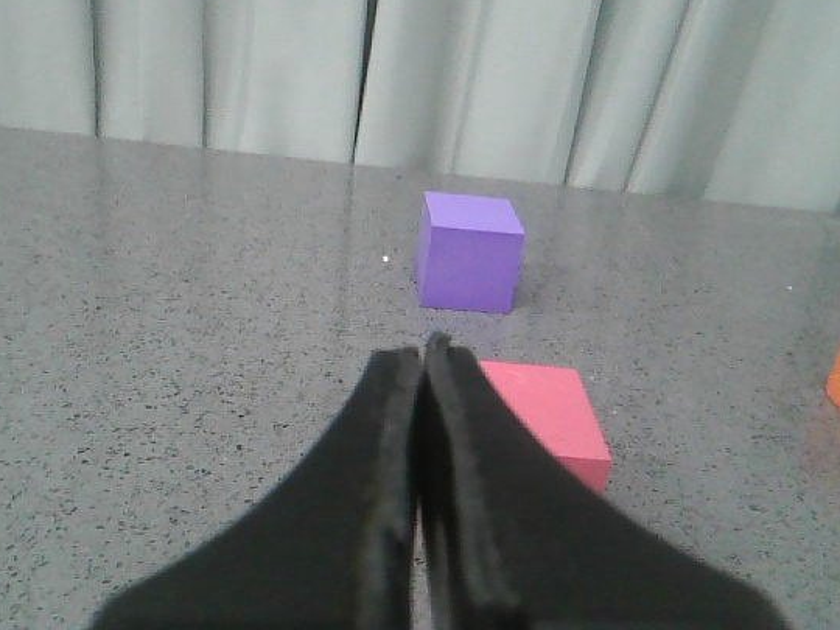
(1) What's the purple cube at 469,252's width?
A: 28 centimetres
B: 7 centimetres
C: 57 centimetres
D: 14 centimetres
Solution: B: 7 centimetres
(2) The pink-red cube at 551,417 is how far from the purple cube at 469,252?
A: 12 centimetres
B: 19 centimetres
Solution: B: 19 centimetres
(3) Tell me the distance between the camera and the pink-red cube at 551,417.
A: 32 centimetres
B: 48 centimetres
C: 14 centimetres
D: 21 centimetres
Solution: A: 32 centimetres
